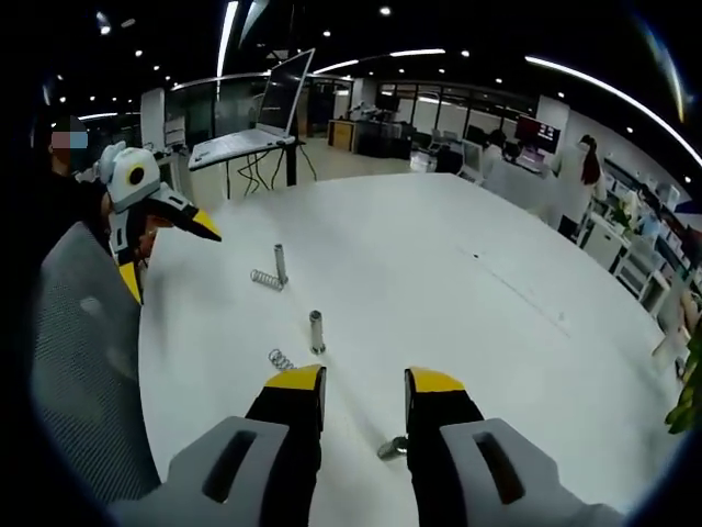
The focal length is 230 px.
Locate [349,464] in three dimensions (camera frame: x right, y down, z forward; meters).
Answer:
(-0.009, 0.168, 0.145)

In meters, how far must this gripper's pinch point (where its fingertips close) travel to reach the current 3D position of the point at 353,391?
0.10

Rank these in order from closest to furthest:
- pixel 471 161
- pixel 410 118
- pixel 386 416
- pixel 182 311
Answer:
1. pixel 386 416
2. pixel 182 311
3. pixel 471 161
4. pixel 410 118

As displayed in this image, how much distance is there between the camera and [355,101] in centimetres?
519.4

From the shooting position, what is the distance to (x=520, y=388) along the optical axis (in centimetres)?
20.6

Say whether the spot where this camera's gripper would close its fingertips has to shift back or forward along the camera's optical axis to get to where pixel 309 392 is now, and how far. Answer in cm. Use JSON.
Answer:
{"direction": "back", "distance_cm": 4.6}

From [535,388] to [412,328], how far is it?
192 mm

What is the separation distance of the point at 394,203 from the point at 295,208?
254 millimetres

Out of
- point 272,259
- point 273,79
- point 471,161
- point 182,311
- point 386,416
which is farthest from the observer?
point 471,161

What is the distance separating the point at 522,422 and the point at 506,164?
1170mm

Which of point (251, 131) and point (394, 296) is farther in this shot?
point (251, 131)

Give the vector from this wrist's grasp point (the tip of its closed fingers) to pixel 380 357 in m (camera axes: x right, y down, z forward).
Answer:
(0.018, 0.036, 0.115)

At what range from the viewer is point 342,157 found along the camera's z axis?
4.38 m

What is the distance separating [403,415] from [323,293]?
18.5 centimetres

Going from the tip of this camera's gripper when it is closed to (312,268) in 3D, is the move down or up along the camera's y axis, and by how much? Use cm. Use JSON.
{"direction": "up", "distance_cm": 6.1}

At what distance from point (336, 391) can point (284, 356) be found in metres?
0.07

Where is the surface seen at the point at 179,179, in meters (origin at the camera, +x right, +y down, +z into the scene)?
(-1.637, -0.799, 1.511)

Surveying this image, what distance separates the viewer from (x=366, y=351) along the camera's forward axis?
244mm

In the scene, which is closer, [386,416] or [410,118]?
[386,416]

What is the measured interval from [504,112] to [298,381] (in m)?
6.51

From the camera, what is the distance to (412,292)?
0.33 metres

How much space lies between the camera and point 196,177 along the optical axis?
10.201ft

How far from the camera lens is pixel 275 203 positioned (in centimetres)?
52.5

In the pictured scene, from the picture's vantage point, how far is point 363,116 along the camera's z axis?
4633 mm

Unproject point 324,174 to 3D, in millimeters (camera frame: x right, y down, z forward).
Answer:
(-559, -1454, 3363)

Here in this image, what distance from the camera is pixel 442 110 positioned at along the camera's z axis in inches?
188.88

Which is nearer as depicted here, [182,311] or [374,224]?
[182,311]
